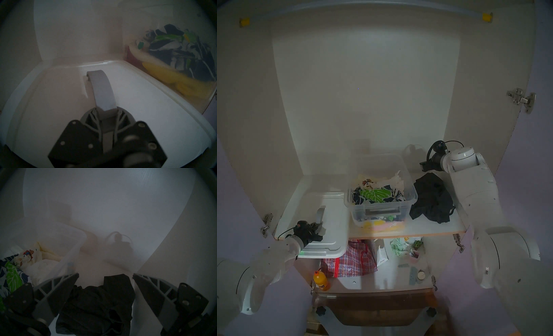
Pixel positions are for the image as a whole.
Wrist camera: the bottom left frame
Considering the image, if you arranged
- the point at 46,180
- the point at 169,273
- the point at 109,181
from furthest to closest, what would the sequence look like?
the point at 46,180, the point at 109,181, the point at 169,273

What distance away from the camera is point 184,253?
0.22 meters

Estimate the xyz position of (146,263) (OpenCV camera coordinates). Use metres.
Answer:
(0.215, 0.071, 0.438)

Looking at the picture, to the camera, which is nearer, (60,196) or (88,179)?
(88,179)

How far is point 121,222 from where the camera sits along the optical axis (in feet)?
1.22

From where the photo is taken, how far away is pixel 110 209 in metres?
0.35

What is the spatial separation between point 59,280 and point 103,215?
1.174ft

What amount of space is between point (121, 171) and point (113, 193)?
89mm

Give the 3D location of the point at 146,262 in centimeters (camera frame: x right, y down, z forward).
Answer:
(21.9, 6.2, 44.8)

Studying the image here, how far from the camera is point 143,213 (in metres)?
0.33

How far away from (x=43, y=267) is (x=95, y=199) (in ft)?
1.13

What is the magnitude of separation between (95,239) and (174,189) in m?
0.43

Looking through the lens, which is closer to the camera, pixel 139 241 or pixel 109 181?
pixel 109 181

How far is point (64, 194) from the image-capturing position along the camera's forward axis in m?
0.36

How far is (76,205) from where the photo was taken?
38.5 cm

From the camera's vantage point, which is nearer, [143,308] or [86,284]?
[143,308]

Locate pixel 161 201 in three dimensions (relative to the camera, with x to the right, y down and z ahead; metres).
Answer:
(0.209, -0.190, 0.280)

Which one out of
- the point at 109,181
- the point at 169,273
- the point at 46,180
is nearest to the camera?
the point at 169,273

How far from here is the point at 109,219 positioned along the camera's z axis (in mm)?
382

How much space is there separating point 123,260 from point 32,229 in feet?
1.74

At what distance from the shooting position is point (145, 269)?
0.43 m

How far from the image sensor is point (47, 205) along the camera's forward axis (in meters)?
0.42

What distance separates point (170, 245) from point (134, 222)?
0.17 metres
